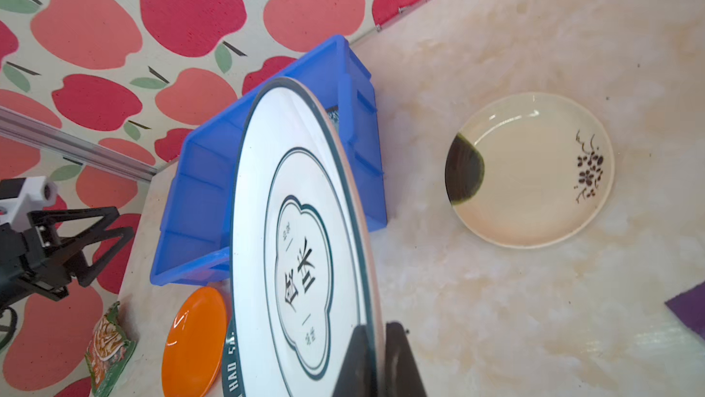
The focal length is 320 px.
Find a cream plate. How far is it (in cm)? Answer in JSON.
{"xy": [530, 168], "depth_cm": 32.2}
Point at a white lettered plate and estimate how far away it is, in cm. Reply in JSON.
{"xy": [302, 275], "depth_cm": 15.4}
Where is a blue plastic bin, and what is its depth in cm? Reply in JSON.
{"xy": [347, 84], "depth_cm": 38.0}
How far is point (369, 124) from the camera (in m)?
0.427
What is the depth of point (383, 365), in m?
0.078
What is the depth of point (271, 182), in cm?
18.0
